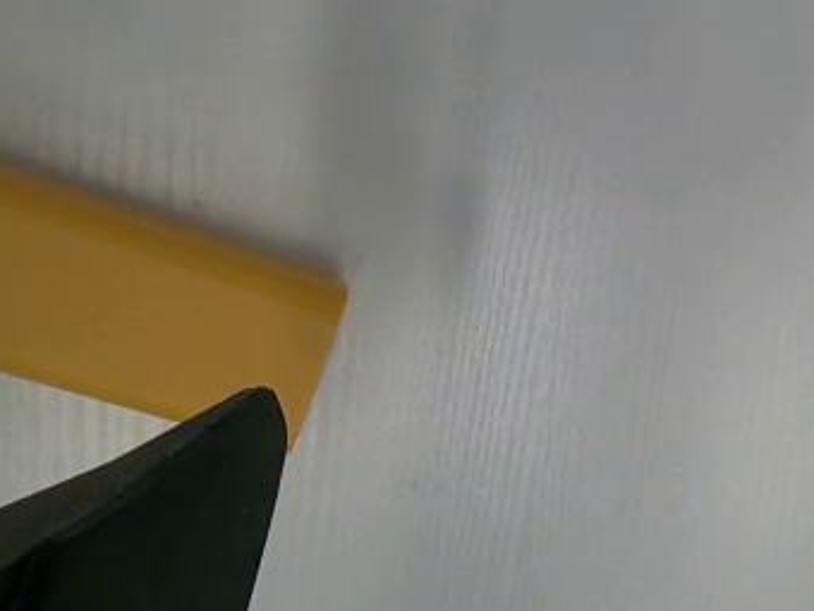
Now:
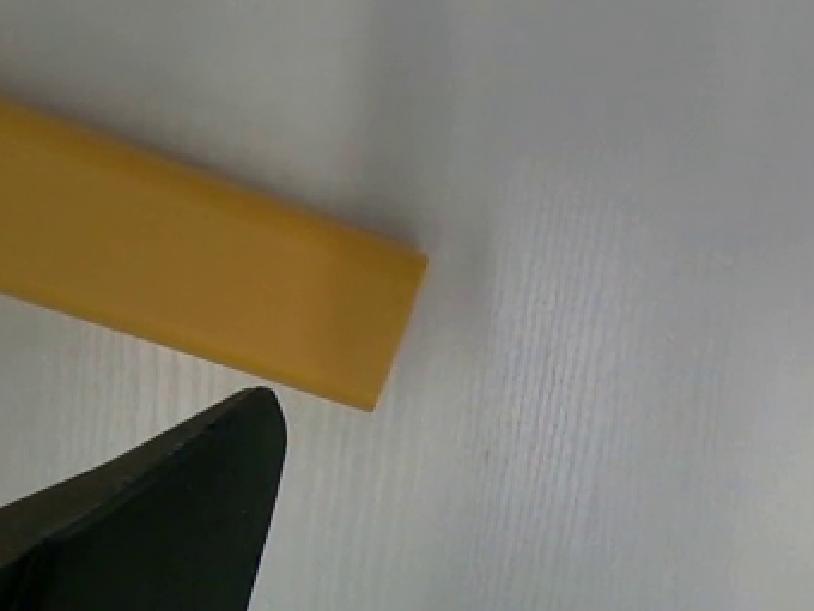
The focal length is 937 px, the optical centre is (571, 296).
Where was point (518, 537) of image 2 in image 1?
[447, 569]
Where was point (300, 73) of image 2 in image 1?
[209, 88]
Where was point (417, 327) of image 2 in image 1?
[340, 356]
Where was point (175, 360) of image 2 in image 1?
[79, 403]
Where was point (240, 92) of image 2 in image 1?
[143, 109]
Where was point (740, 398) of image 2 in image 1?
[679, 424]
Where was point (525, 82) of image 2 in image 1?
[454, 99]
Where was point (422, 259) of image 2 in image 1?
[342, 291]
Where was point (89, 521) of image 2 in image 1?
on the gripper
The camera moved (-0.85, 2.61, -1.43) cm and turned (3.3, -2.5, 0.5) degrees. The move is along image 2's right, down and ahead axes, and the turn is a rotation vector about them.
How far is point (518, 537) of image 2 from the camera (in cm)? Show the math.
In image 1: (447, 569)
Lens distortion: small
With the camera's turn undone = (447, 569) rotated by (-3.3, 2.5, -0.5) degrees = (489, 628)
Parallax in y = 628 - 537 = 91 px
Pixels from centre = 628 - 296 = 332 px
Depth = (focal length · move down - pixels from centre · move ahead) / parallax = (937 · 2.61 - 332 · (-1.43)) / 91 = (2445.57 - (-474.76)) / 91 = 2920.33 / 91 = 32.1 cm
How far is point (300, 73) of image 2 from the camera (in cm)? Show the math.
In image 1: (209, 88)
Lens distortion: small
With the camera's turn undone = (209, 88) rotated by (-3.3, 2.5, -0.5) degrees = (257, 150)
Parallax in y = 150 - 73 = 77 px
Pixels from centre = 150 - 296 = -146 px
Depth = (focal length · move down - pixels from centre · move ahead) / parallax = (937 · 2.61 - (-146) · (-1.43)) / 77 = (2445.57 - 208.78) / 77 = 2236.79 / 77 = 29.0 cm
